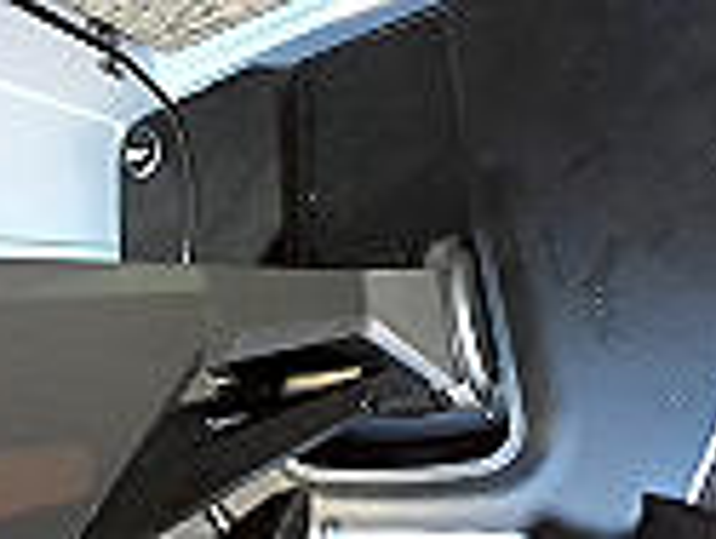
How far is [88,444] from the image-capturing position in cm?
11.6

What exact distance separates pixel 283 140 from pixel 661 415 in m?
0.410

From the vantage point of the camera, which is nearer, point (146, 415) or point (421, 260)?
point (146, 415)

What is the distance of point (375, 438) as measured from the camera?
456mm

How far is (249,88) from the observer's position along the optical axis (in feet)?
1.761

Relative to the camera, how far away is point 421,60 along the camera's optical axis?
0.494 m

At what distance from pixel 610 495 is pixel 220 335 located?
0.313m

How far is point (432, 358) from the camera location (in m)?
0.289

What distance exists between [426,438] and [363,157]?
272 millimetres

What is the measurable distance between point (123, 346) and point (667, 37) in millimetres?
417

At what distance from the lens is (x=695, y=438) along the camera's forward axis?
0.317m

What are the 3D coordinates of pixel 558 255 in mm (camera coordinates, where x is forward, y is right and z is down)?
(372, 153, -11)

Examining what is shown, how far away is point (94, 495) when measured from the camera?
0.116 metres

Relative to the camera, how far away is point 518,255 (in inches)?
15.18

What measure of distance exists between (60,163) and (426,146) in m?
0.486

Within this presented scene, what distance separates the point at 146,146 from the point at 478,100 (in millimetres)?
370

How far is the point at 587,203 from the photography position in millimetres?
368

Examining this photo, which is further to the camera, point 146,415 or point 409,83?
point 409,83

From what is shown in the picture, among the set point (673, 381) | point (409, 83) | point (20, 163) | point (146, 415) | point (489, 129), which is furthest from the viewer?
point (20, 163)

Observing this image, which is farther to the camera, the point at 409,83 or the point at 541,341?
the point at 409,83

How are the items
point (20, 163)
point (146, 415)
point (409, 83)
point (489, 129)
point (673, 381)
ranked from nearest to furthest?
point (146, 415)
point (673, 381)
point (489, 129)
point (409, 83)
point (20, 163)

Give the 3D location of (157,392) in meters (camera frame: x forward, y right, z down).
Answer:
(0.133, -0.052, 0.032)

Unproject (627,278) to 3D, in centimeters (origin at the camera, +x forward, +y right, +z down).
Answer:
(34.9, 19.4, 0.6)
